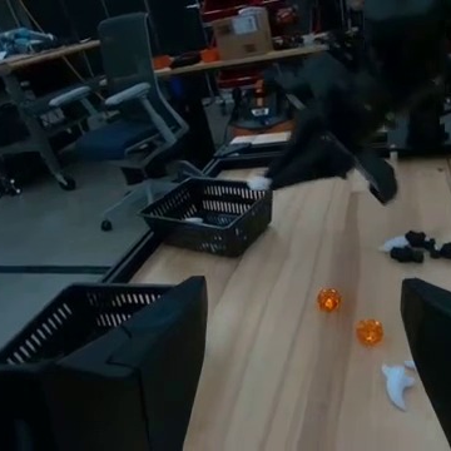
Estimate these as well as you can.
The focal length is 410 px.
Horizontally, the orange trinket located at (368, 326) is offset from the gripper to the right.
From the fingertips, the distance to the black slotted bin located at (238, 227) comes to 37 centimetres.
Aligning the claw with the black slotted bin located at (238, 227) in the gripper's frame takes 7 centimetres left and 10 centimetres down.
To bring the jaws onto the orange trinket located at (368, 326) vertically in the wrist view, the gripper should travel 14 centimetres down.
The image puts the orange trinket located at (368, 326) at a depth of 35 centimetres.
